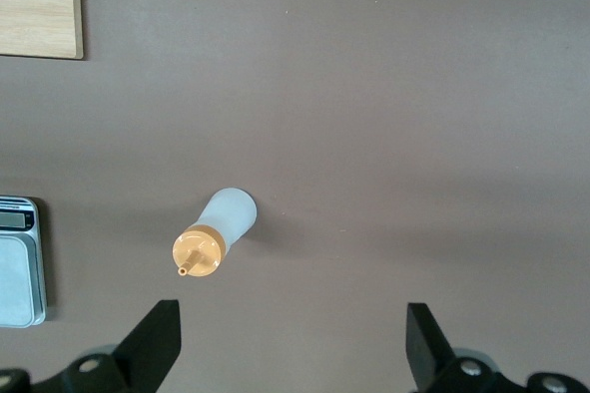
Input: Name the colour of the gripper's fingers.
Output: The gripper's fingers are black.
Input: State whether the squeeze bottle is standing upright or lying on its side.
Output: The squeeze bottle is lying on its side.
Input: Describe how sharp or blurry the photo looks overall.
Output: Fairly sharp, slightly soft
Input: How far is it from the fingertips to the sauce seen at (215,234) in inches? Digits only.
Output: 10.9
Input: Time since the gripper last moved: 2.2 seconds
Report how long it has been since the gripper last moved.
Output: 2.2 seconds
